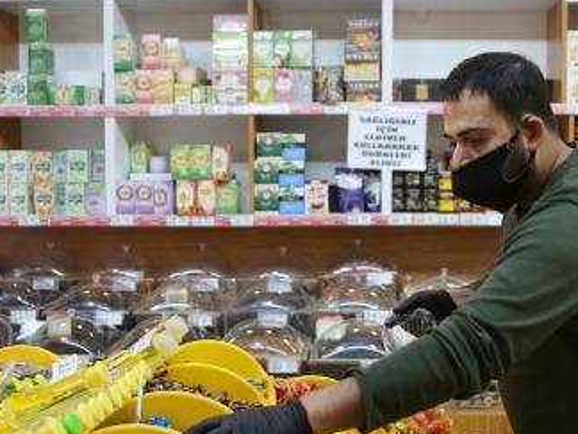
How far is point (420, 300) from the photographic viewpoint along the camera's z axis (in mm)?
1969

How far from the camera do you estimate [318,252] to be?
12.1 feet

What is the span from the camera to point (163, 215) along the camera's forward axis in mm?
3347

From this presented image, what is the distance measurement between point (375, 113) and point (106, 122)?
1122mm

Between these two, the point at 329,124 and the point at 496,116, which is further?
the point at 329,124

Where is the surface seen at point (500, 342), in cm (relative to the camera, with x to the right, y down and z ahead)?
(33, 20, 121)

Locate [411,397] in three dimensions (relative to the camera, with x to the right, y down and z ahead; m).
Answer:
(0.19, 0.28, 1.18)

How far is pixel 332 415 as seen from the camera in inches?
46.4

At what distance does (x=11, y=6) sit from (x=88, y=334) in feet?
5.31

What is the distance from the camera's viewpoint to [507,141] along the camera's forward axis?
1453 mm

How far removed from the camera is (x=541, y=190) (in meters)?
1.54

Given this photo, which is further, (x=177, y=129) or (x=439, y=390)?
(x=177, y=129)

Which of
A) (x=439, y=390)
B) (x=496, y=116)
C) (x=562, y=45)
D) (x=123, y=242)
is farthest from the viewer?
(x=123, y=242)

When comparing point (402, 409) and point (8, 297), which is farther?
point (8, 297)

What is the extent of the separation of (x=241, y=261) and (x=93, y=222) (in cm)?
72

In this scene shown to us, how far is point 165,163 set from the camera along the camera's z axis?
347 centimetres

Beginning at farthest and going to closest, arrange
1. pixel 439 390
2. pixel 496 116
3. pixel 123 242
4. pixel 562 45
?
pixel 123 242 > pixel 562 45 > pixel 496 116 > pixel 439 390

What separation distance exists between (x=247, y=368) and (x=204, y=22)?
6.64ft

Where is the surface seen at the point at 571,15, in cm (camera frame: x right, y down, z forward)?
(127, -91, 348)

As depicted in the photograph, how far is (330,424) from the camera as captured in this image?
1.18 m

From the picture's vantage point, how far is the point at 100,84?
3611 millimetres

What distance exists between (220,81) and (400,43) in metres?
0.88

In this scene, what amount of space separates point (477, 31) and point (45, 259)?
225 centimetres
